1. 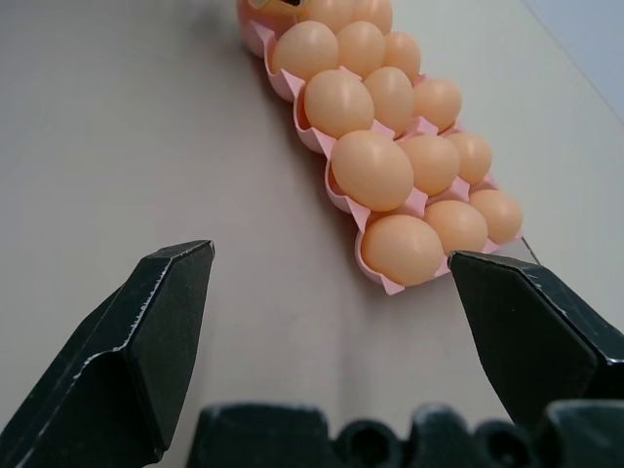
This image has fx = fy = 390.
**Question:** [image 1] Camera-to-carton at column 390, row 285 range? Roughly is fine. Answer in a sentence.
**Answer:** Its depth is about 19 centimeters.

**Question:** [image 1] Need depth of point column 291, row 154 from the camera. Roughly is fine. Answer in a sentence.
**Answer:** Point column 291, row 154 sits about 24 centimeters away.

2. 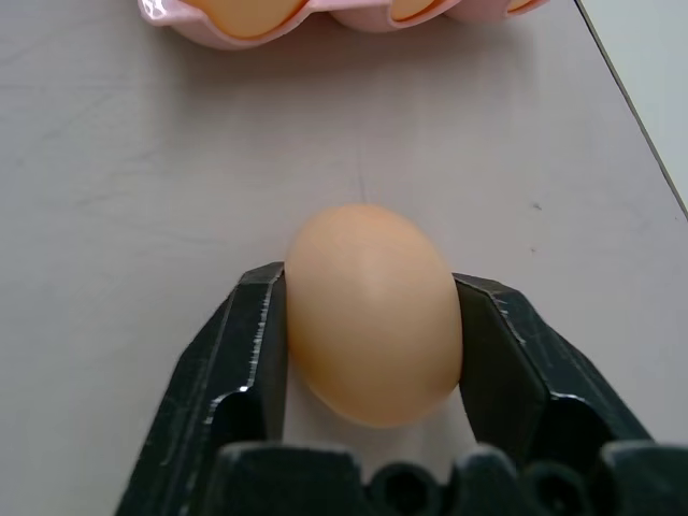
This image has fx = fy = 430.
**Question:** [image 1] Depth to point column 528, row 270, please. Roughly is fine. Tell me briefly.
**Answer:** Maybe 7 centimeters.

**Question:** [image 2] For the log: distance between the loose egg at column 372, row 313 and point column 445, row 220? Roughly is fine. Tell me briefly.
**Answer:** Looks like 6 centimeters.

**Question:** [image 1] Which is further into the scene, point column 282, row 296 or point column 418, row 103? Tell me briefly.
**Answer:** Point column 418, row 103, by depth.

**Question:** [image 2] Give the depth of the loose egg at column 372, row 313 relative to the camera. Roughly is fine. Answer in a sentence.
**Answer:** The loose egg at column 372, row 313 sits about 8 centimeters away.

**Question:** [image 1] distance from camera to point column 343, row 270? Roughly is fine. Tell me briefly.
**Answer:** Estimated at 21 centimeters.

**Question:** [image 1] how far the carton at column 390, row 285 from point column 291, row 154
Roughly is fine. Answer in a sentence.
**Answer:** I'd say 10 centimeters.

